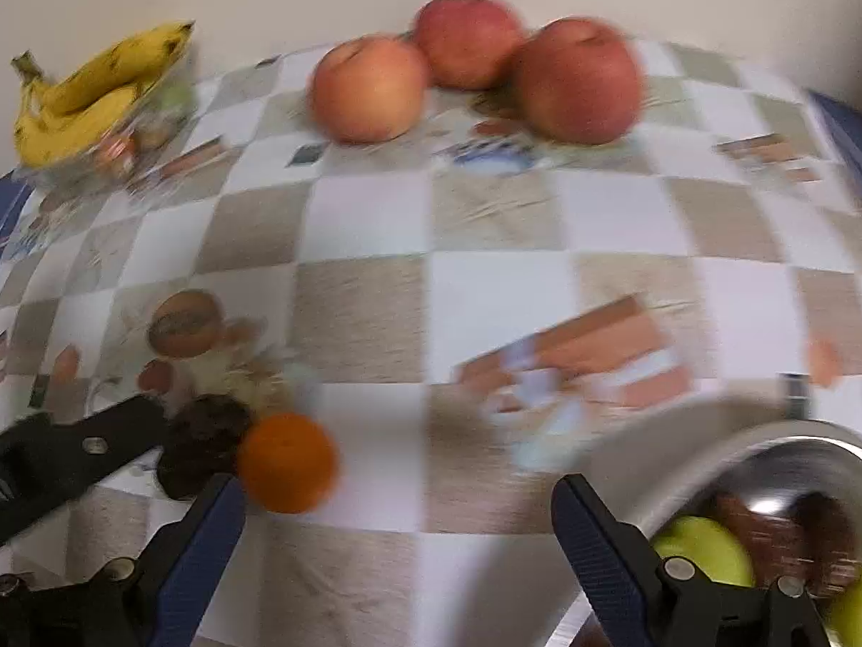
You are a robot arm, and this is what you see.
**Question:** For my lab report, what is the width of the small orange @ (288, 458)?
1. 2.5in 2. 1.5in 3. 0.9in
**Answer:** 2

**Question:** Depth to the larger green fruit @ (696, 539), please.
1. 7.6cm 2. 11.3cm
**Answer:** 2

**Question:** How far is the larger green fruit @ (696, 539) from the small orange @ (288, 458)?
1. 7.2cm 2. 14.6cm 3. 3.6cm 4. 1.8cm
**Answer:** 2

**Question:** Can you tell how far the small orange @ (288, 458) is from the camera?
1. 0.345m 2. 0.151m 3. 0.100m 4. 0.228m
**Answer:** 2

